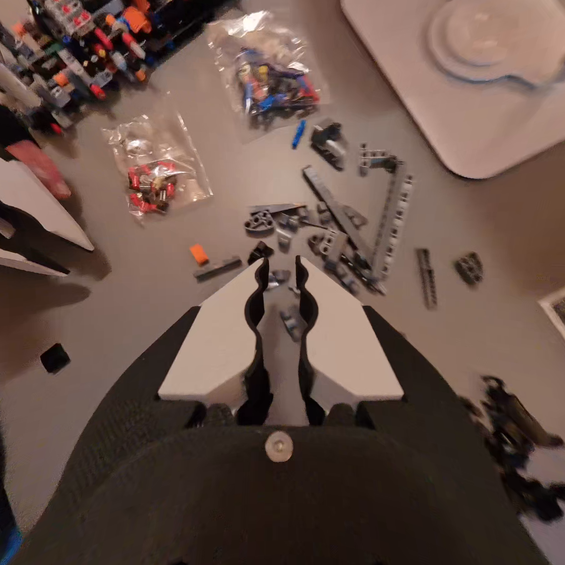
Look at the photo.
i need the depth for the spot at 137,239 20.4 centimetres
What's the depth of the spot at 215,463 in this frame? 4.7 centimetres
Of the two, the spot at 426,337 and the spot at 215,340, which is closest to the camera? The spot at 215,340
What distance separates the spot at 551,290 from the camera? 18.7 centimetres
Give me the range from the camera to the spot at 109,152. 21.4 centimetres
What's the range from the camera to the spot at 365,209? 20.1 centimetres
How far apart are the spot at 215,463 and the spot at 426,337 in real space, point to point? 18.9 centimetres
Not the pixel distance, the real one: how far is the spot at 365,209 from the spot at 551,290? 15.7 centimetres
